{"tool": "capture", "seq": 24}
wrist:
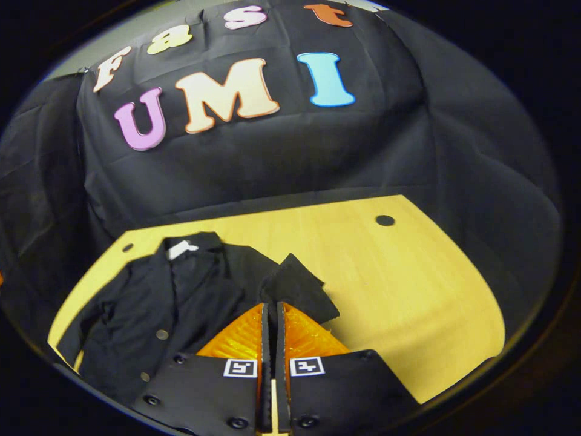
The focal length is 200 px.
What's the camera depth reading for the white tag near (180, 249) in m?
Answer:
Approximately 0.47 meters.
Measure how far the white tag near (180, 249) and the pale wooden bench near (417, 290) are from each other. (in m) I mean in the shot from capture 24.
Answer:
Approximately 0.55 meters.
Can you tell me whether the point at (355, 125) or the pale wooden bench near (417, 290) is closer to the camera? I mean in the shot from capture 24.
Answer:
The pale wooden bench near (417, 290).
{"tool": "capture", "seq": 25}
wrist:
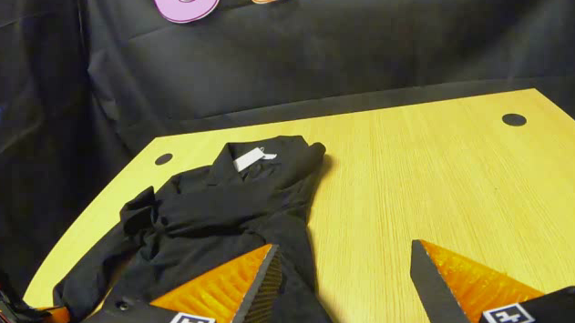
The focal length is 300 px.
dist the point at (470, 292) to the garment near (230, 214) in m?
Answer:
Approximately 0.35 meters.
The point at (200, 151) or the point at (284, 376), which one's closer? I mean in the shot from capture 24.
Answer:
The point at (284, 376).
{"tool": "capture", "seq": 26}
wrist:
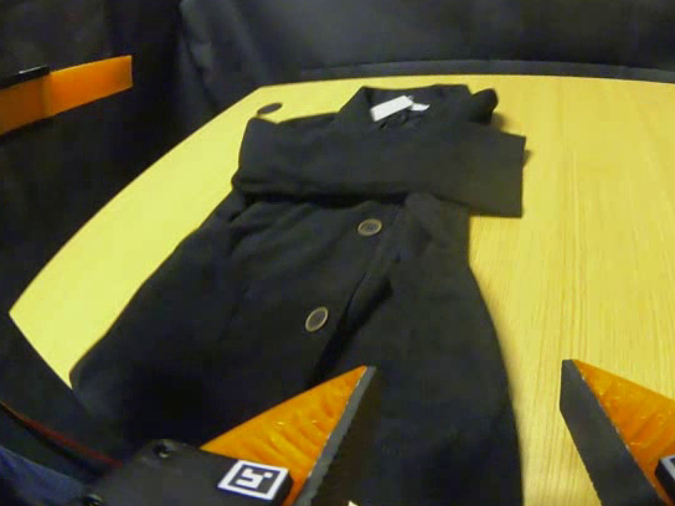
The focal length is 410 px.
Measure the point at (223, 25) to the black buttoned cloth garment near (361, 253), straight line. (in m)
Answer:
Approximately 0.90 meters.
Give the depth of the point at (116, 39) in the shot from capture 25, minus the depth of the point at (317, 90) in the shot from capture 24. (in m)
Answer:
0.16 meters.
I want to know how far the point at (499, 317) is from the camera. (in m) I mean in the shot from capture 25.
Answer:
Approximately 0.06 meters.
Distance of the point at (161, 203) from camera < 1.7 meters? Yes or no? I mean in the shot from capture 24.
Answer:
Yes.
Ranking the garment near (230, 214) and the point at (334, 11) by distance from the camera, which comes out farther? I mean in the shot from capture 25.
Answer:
The point at (334, 11).
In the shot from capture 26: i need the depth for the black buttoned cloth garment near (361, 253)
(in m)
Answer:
Approximately 0.33 meters.
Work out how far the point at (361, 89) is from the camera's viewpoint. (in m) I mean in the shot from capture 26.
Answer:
Approximately 0.56 meters.
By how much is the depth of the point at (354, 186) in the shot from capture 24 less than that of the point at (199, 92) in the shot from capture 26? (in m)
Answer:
0.17 meters.
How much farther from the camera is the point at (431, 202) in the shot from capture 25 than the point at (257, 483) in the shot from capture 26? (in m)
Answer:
0.29 meters.
